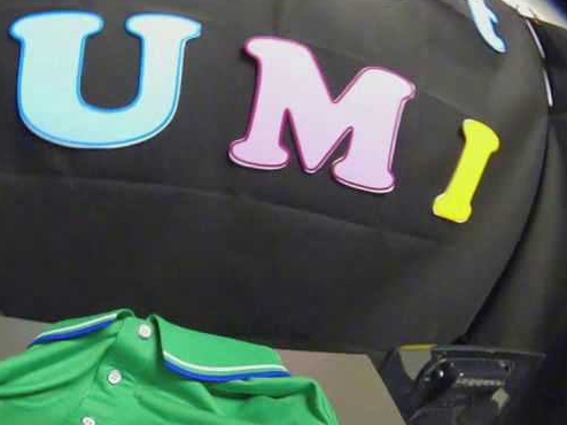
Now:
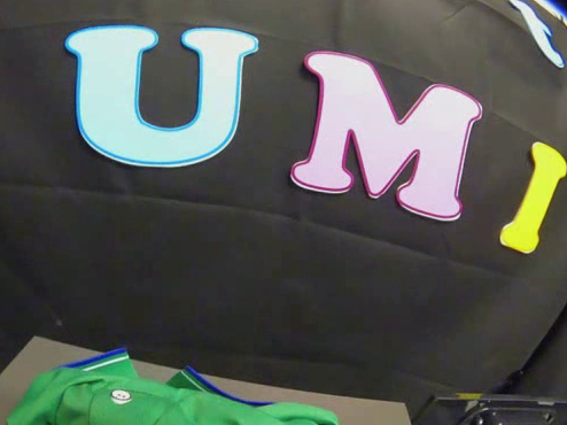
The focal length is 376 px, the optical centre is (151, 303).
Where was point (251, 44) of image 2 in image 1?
[194, 29]
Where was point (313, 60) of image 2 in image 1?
[253, 44]
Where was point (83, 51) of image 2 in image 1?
[27, 36]
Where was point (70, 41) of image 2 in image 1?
[15, 28]
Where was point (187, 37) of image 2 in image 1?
[131, 22]
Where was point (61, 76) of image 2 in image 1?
[4, 62]
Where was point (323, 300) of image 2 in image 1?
[264, 274]
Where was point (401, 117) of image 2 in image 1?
[335, 97]
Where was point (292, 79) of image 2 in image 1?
[231, 62]
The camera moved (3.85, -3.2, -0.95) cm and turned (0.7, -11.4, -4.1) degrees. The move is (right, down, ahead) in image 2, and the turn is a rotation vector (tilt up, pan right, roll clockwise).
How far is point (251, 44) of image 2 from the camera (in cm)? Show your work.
Match in image 1: (194, 29)
Lens distortion: too large to triangulate
Estimated depth ≈ 47.5 cm
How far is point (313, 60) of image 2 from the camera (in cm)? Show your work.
Match in image 1: (253, 44)
Lens distortion: too large to triangulate
Estimated depth ≈ 46.9 cm
